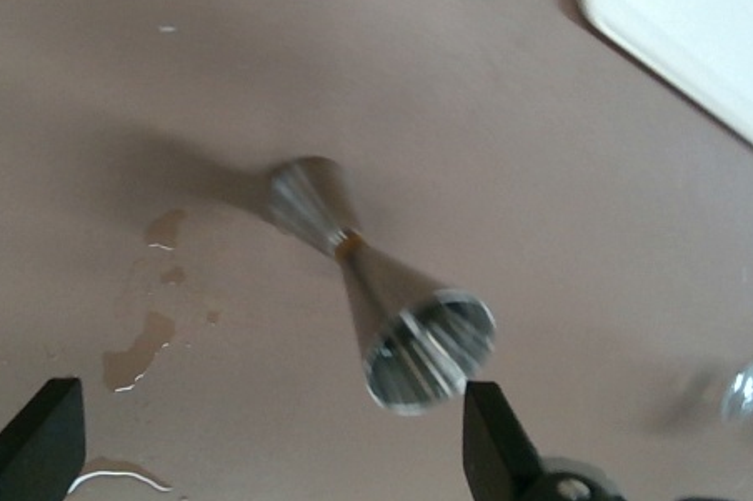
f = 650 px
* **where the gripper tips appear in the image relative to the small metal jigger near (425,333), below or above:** Below
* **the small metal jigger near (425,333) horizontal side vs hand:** Right
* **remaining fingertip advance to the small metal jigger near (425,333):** 56 millimeters
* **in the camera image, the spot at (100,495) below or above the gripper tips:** Below
